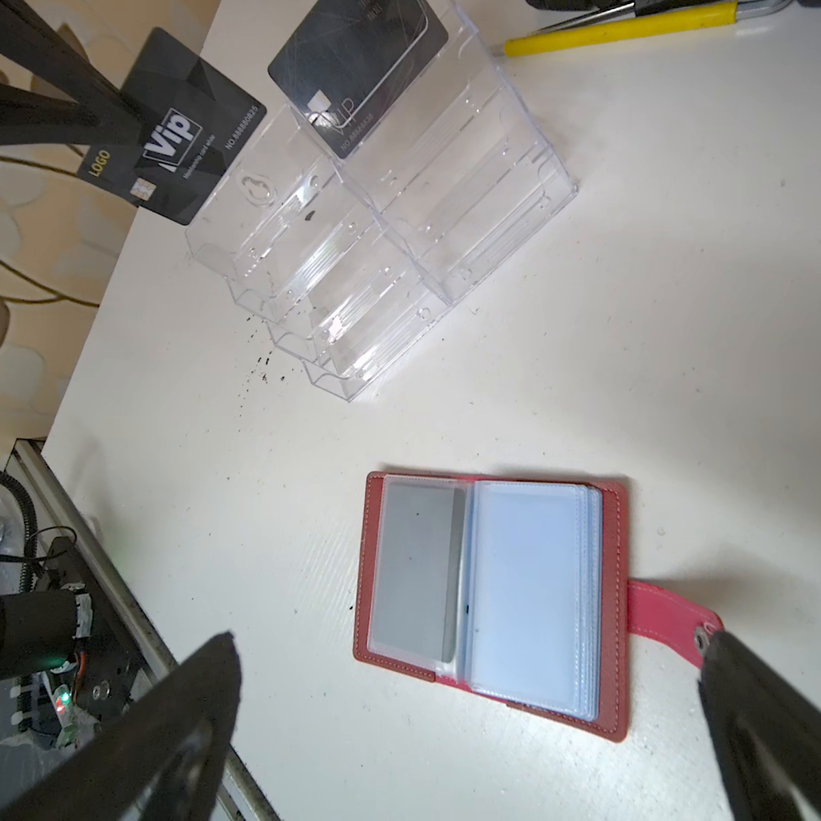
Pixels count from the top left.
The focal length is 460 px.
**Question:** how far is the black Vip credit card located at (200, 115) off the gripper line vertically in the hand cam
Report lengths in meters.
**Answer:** 0.105 m up

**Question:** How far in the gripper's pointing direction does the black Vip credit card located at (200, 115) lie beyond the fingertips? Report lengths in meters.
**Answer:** ~0.200 m

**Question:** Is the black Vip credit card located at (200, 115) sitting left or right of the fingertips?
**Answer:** left

